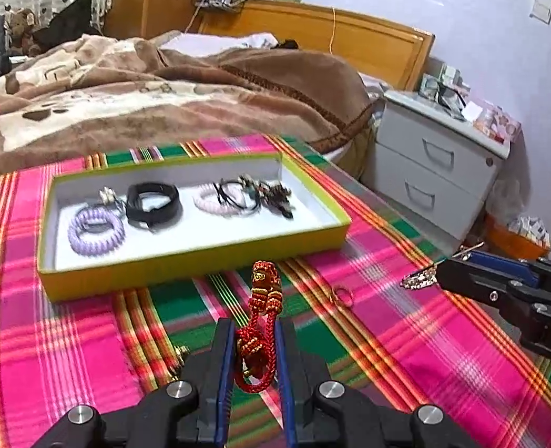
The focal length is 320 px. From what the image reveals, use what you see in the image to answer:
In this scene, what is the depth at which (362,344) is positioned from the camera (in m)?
0.23

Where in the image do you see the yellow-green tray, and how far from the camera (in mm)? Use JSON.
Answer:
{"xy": [197, 259], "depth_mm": 245}

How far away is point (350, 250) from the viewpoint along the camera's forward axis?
32.9 centimetres

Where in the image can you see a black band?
[153, 204]

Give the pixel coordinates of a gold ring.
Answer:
[342, 296]

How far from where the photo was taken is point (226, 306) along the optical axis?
9.44 inches

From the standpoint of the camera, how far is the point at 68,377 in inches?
6.26

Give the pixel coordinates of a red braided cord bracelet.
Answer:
(258, 333)

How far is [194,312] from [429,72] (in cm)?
135.8

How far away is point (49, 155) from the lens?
19.15 inches

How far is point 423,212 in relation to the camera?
0.92 m

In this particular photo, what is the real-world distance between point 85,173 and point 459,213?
0.92 metres

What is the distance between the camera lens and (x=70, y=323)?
0.19 m

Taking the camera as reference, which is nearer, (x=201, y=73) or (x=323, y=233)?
(x=323, y=233)

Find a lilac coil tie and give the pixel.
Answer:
(96, 230)

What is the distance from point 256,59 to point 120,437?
3.628 ft

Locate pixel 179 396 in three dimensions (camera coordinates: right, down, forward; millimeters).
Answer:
(-24, 43, 70)

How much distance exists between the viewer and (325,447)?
2.49 inches

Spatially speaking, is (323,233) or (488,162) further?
(488,162)

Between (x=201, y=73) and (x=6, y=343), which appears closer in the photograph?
(x=6, y=343)

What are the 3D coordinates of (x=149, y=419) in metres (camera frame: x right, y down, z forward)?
(-0.029, 0.045, 0.061)

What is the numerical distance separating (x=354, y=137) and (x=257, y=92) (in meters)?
0.34
